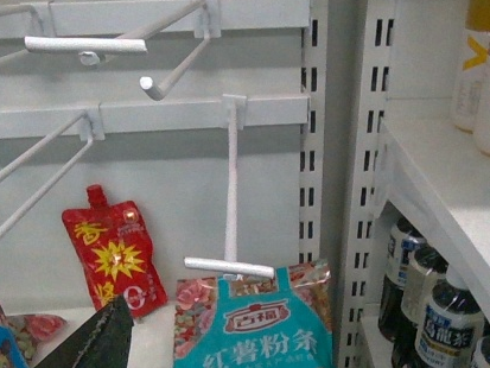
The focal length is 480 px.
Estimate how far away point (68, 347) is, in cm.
8.1
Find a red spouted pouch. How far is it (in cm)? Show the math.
Pixel: (108, 233)
Edges: (82, 264), (150, 239)
Size in the image = sqrt((150 - 82)**2 + (264 - 239)**2) = 72 px
Real size ~ 8.6 cm
Distance from the camera = focal length * real size / size in the image = 480 * 8.6 / 72 = 57.3 cm
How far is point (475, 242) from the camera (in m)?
0.322
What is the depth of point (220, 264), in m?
0.219
